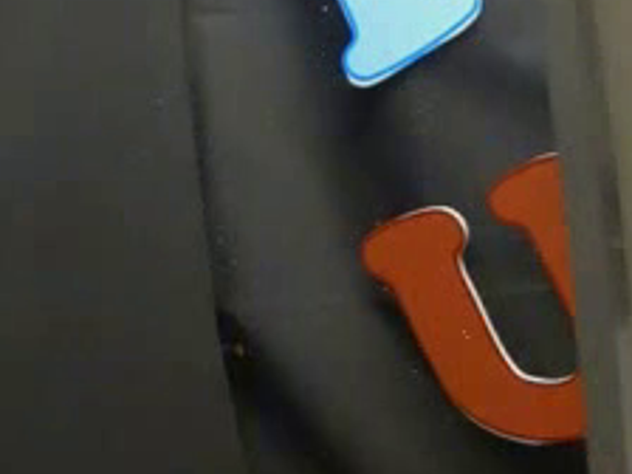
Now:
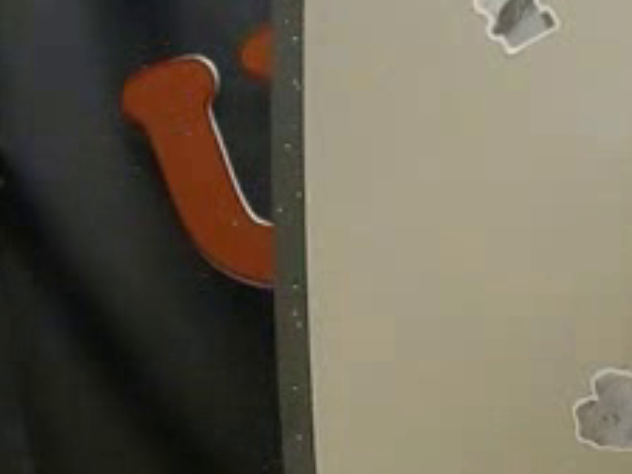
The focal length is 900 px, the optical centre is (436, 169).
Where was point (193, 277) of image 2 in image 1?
[460, 441]
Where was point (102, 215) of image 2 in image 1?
[361, 381]
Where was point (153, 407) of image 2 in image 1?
out of view
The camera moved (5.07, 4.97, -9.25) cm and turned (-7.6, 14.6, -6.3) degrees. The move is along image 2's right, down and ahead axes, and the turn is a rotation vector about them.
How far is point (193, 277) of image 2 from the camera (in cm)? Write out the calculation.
Same point in image 1: (460, 441)
Lens distortion: too large to triangulate
Depth by eye ≈ 100.5 cm
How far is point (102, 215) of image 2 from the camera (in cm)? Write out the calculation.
Same point in image 1: (361, 381)
Lens distortion: too large to triangulate
Depth by eye ≈ 99.6 cm
